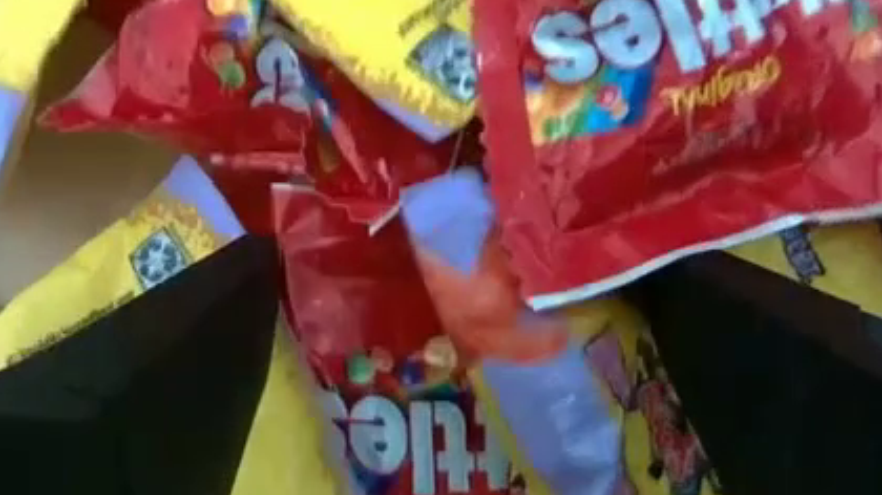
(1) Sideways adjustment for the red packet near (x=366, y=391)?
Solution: 0.6 inches to the left
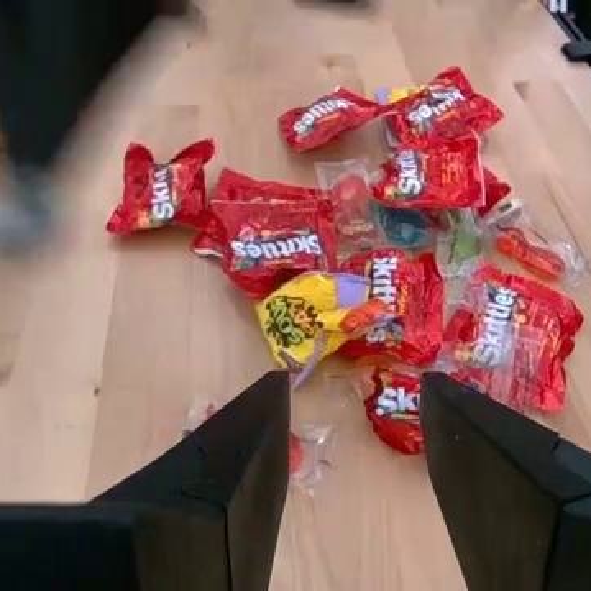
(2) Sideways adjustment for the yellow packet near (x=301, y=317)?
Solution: 0.8 inches to the left
